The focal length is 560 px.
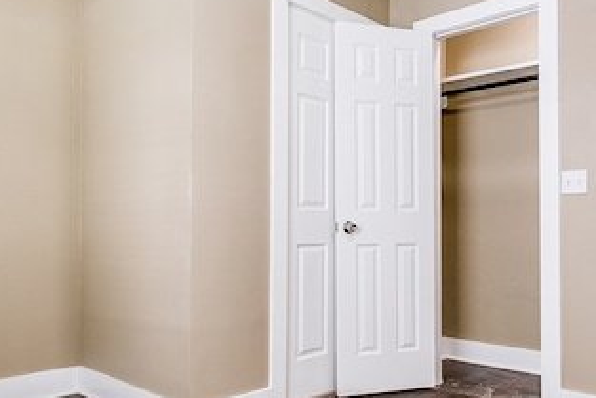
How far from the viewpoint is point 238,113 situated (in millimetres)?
2938

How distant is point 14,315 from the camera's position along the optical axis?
3125 millimetres

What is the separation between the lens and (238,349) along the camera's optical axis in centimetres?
286

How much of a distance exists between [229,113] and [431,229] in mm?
1564

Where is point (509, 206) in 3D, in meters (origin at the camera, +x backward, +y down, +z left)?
(-4.18, 0.07, -1.52)

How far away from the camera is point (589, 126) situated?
309 cm

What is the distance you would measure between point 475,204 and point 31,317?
10.5ft

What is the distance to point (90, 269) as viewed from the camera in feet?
11.1

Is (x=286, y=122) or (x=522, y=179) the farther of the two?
(x=522, y=179)

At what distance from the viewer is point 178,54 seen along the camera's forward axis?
2.82 m

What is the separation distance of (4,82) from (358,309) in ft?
8.01

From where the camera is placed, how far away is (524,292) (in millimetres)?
4067

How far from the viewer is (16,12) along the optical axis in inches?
127

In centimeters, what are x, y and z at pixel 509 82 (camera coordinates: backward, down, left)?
(-406, -80, -146)

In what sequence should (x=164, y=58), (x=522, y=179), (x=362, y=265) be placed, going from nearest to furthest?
(x=164, y=58), (x=362, y=265), (x=522, y=179)

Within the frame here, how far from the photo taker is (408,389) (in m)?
3.48

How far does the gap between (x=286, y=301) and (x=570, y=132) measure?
179 cm

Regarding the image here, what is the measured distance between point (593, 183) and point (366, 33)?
1.55 m

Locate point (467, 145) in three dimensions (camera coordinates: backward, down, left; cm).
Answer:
(-440, -40, -128)

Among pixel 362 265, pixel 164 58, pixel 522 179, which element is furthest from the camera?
pixel 522 179

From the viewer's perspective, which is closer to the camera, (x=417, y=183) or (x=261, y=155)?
(x=261, y=155)

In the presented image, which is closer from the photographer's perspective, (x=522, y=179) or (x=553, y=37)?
(x=553, y=37)

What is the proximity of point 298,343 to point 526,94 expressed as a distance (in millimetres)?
2441
